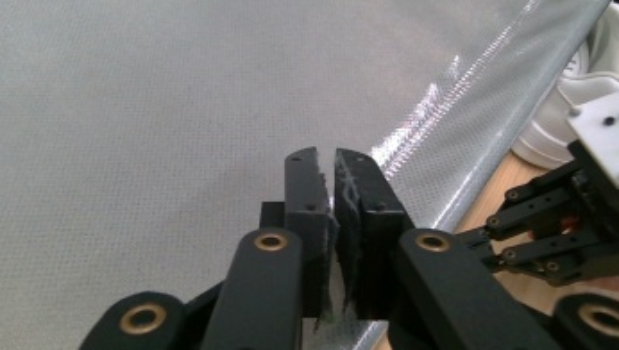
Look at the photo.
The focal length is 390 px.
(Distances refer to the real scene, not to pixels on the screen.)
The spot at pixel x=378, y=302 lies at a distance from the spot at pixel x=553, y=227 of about 22.0cm.
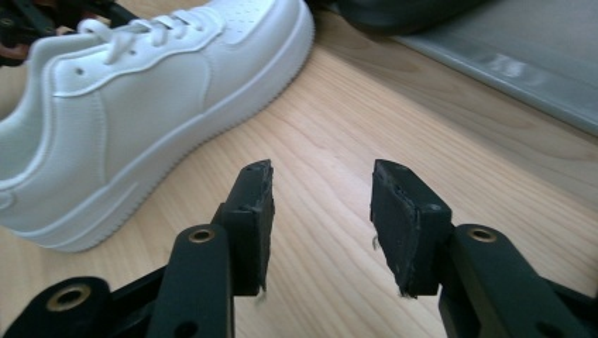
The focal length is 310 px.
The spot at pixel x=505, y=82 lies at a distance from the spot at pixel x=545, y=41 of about 4.5cm.
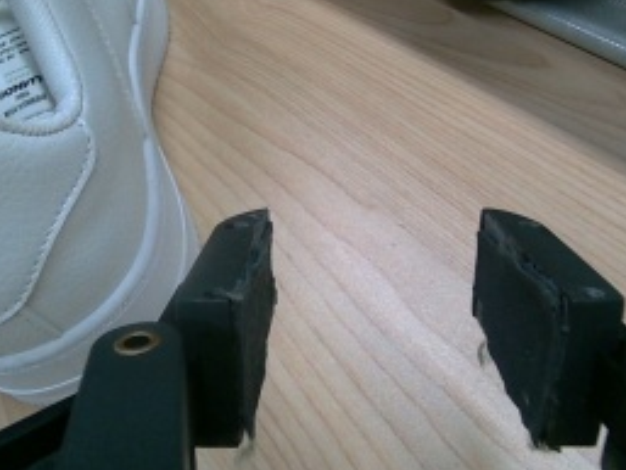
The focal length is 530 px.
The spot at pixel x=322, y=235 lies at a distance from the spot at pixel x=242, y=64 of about 10.8cm.
